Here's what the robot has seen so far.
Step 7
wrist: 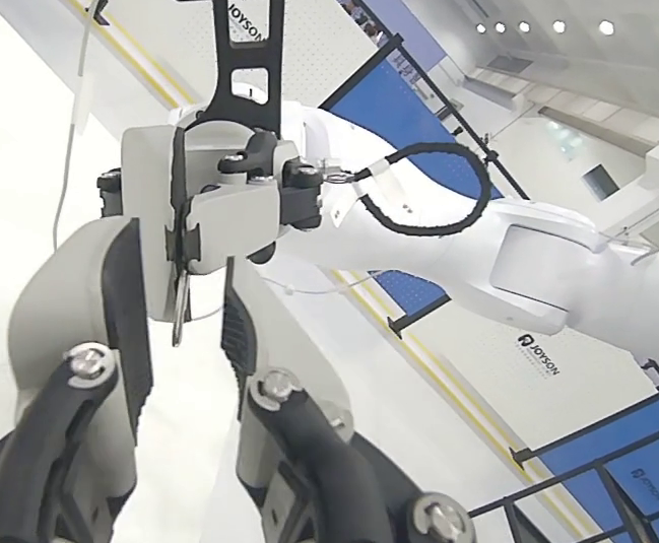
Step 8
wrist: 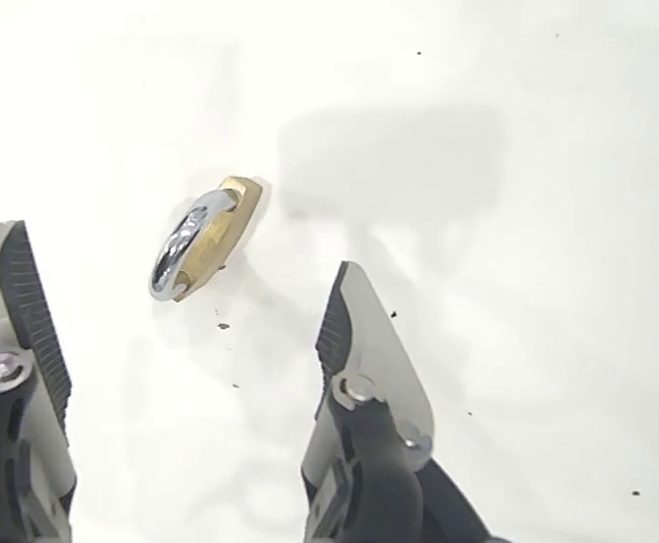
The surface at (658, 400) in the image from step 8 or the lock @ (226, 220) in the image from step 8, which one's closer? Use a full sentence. Of the lock @ (226, 220) in the image from step 8 and the surface at (658, 400) in the image from step 8, the camera is closer to the lock @ (226, 220) in the image from step 8.
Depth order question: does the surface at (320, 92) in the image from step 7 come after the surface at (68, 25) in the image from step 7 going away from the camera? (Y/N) Y
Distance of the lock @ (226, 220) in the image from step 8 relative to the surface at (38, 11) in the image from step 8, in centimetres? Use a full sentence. The straight-line distance between the surface at (38, 11) in the image from step 8 and the lock @ (226, 220) in the image from step 8 is 12 cm.
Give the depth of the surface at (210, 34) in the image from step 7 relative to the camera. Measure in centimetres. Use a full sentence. The camera is separated from the surface at (210, 34) in the image from step 7 by 279 cm.
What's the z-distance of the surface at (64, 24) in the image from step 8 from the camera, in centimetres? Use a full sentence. Along the camera's viewing axis, the surface at (64, 24) in the image from step 8 is 17 cm out.
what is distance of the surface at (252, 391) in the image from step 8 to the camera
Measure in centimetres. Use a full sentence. The camera is separated from the surface at (252, 391) in the image from step 8 by 20 cm.
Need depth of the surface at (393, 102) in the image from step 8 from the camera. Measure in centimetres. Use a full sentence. The surface at (393, 102) in the image from step 8 lies at roughly 18 cm from the camera.
